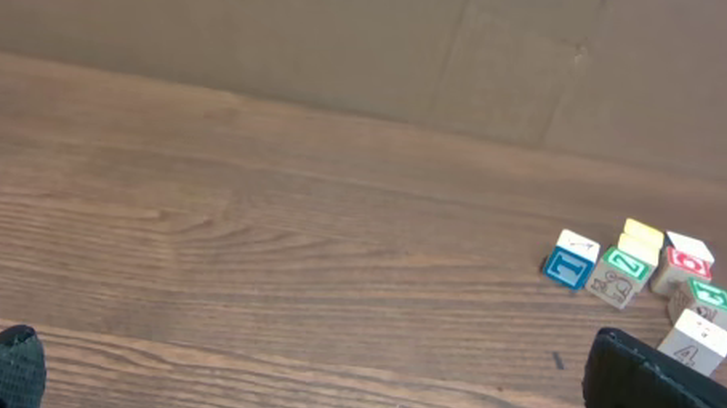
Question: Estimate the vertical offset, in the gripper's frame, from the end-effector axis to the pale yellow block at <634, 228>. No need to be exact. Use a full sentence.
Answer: The up/down offset of the pale yellow block at <634, 228> from the tool axis, in the gripper's frame, is 6 inches down.

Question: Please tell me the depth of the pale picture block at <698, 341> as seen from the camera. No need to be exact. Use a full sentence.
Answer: The z-distance from the camera to the pale picture block at <698, 341> is 13 inches.

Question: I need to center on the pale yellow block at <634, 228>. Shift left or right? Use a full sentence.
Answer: From the hand's current position, the pale yellow block at <634, 228> is to the right.

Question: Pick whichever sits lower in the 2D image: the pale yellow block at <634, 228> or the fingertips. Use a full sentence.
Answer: The fingertips are lower in the 2D image.

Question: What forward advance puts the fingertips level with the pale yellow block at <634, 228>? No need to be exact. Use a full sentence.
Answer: In the gripper's forward direction, the gap from the tips to the pale yellow block at <634, 228> measures 12 inches.

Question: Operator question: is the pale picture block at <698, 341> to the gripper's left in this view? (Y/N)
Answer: N.

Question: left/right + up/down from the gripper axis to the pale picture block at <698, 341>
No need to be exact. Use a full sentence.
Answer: To line the gripper up with the pale picture block at <698, 341> in its own frame, it should move 10 inches to the right and 7 inches down.

